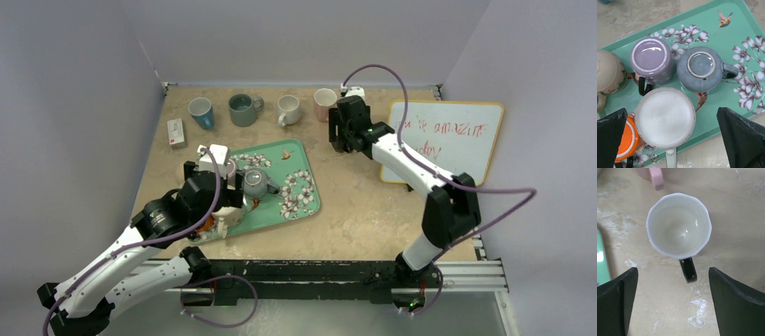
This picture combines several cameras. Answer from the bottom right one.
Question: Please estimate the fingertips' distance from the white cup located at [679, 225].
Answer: approximately 8.7 cm

